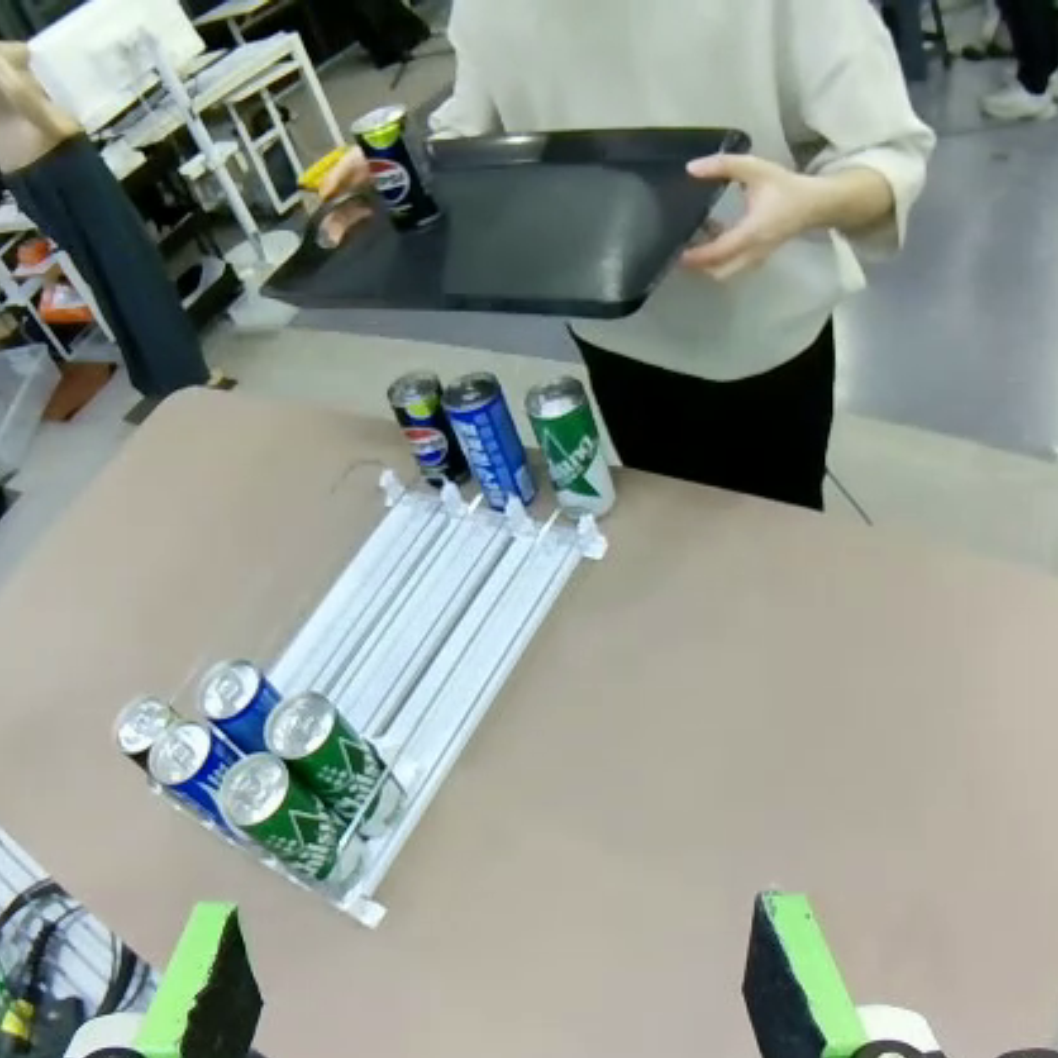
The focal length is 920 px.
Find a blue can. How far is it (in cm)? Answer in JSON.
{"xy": [236, 697], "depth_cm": 61.7}
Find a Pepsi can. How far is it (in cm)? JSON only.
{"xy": [416, 393], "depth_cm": 80.8}
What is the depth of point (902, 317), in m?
2.217
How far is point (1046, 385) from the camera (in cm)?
195.1
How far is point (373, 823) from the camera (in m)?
0.651
